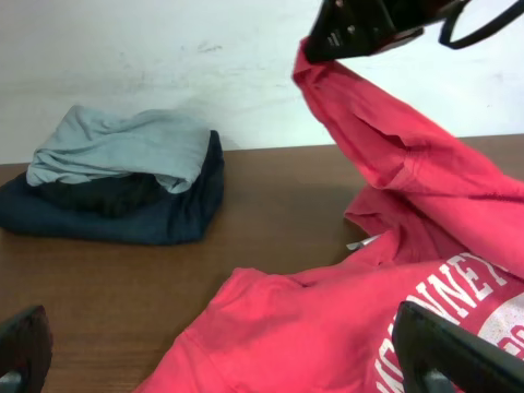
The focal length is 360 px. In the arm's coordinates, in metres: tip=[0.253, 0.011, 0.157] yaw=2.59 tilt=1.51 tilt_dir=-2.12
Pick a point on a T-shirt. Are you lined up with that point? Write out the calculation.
T-shirt: pixel (287, 336)
Going straight down, the gripper lands: below the image
Gap right in the image ≈ 0.038 m
Gap up in the image ≈ 0.108 m
Image right, in the arm's axes = (cos(yaw), sin(yaw)) = (cos(2.59), sin(2.59)) = (-0.852, 0.524)
Image up, in the arm's axes = (-sin(yaw), cos(yaw)) = (-0.524, -0.852)
Move = gap right * image right + gap up * image up = 0.038 * (-0.852, 0.524) + 0.108 * (-0.524, -0.852) = (-0.089, -0.072) m
Target = tip + move = (0.253, 0.011) + (-0.089, -0.072) = (0.164, -0.061) m
Distance to move = sqrt((-0.089)^2 + (-0.072)^2) = 0.114 m
Lined up (within 0.02 m)? 0.114 >= 0.02, so no
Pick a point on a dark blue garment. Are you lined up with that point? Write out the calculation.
Dark blue garment: pixel (171, 222)
Going straight down, the gripper lands: below the image
Gap right in the image ≈ -0.068 m
Gap up in the image ≈ 0.265 m
Image right, in the arm's axes = (cos(yaw), sin(yaw)) = (cos(2.59), sin(2.59)) = (-0.852, 0.524)
Image up, in the arm's axes = (-sin(yaw), cos(yaw)) = (-0.524, -0.852)
Move = gap right * image right + gap up * image up = -0.068 * (-0.852, 0.524) + 0.265 * (-0.524, -0.852) = (-0.081, -0.261) m
Target = tip + move = (0.253, 0.011) + (-0.081, -0.261) = (0.172, -0.250) m
Distance to move = sqrt((-0.081)^2 + (-0.261)^2) = 0.273 m
Lined up (within 0.02 m)? 0.273 >= 0.02, so no
